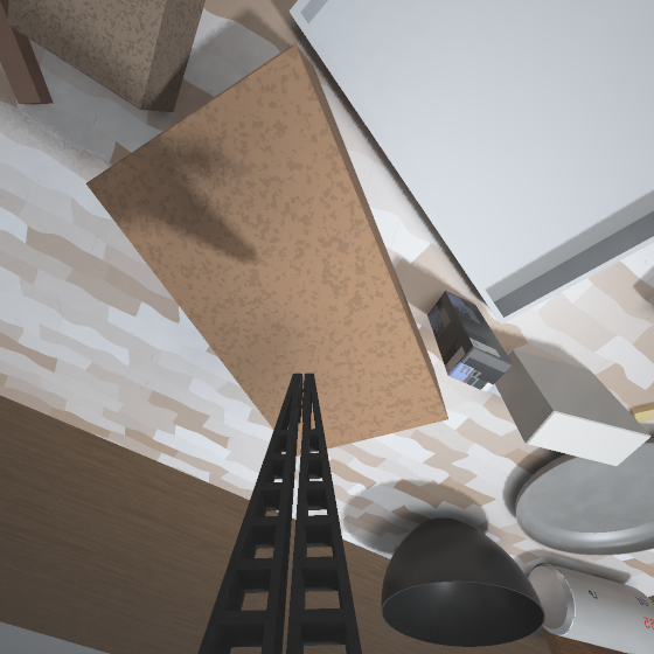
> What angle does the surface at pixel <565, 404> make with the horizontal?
Approx. 90 deg.
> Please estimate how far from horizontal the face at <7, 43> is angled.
Approx. 0 deg.
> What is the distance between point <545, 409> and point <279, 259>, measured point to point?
Approx. 18.7 centimetres.
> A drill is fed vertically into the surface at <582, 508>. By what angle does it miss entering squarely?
Approx. 0 deg.
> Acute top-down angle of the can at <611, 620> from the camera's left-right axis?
Approx. 17 deg.
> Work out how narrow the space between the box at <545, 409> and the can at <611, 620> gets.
Approx. 25.4 centimetres.
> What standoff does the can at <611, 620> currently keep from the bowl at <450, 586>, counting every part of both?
Approx. 5.5 centimetres.
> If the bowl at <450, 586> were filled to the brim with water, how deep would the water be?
Approx. 7.3 centimetres.
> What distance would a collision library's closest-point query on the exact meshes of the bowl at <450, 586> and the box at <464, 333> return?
Approx. 20.9 centimetres.
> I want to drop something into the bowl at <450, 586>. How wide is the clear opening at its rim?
Approx. 15.1 centimetres.
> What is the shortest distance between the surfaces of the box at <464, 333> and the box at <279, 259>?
Approx. 1.0 centimetres.
